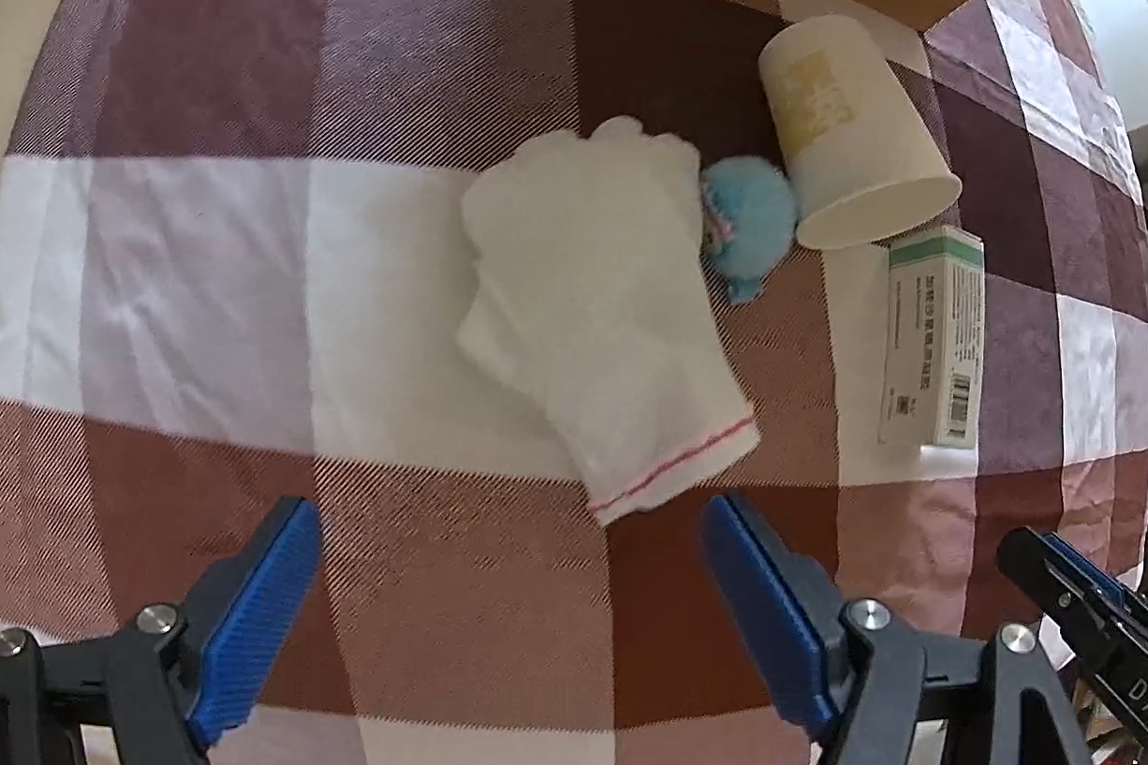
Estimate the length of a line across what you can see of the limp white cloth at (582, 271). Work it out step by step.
True size ≈ 12.5 cm
Edge pixels: (553, 133), (634, 509)
Size in the image = sqrt((634 - 553)^2 + (509 - 133)^2) = 385 px
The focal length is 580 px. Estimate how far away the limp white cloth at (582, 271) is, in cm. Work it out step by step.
Depth = focal length * true size / size in the image = 580 * 12.5 / 385 = 18.8 cm
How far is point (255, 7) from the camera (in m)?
0.193
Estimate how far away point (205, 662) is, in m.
0.060
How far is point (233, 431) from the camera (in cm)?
18.5
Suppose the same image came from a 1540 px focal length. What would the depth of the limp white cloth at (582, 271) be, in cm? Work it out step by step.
Depth = focal length * true size / size in the image = 1540 * 12.5 / 385 = 50.0 cm
